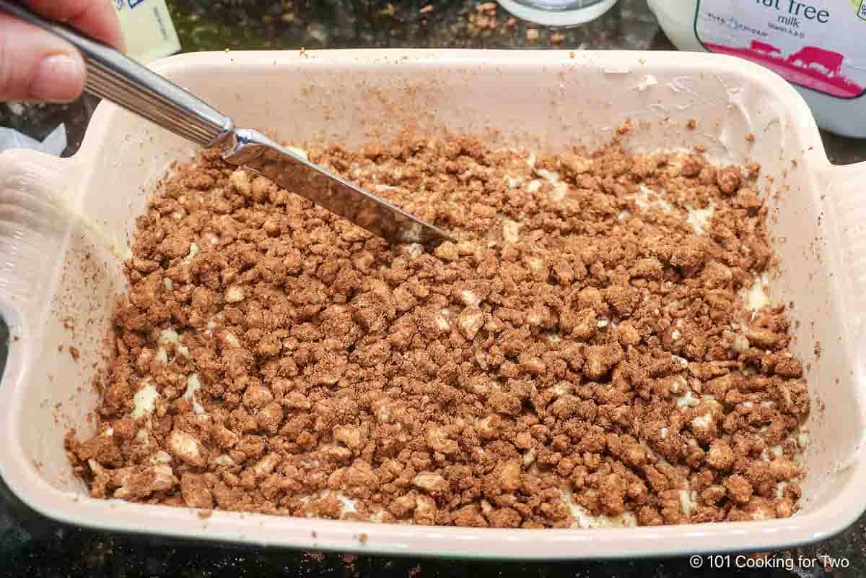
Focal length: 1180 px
- From the viewpoint of this shot, is the stainless steel knife blade located at column 325, row 189 under 900 mm away? (Y/N)
- Y
- How far does the spot at pixel column 692, row 308 lie from the point of view of this shot? I need it in millimeters. No need to be exact. Tell me briefly.
- Depth: 465 mm.
- What is the true 3D distance from the stainless steel knife blade located at column 325, row 189 to the spot at pixel column 692, row 308? I need it in millimeters. No need to be exact. Tell me briefly.
- Around 152 mm.
- From the camera, how far is the spot at pixel column 718, row 103? I need it in millimeters. No need to be exact. Tell me briefly.
- Depth: 495 mm.
